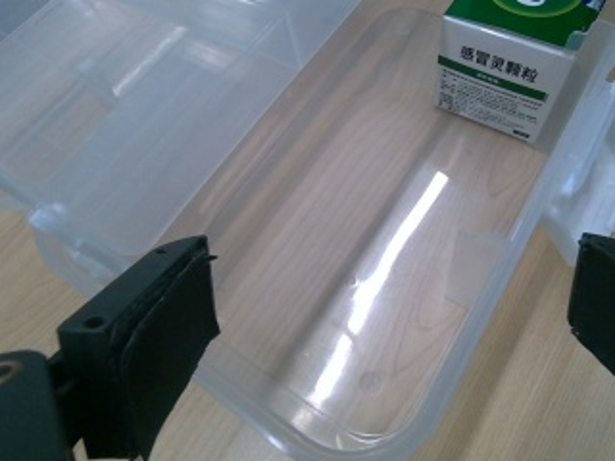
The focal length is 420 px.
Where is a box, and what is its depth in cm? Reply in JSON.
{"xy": [512, 39], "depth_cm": 22.3}
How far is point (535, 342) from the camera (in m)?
0.23
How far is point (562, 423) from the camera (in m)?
0.21
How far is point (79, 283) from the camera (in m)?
0.28
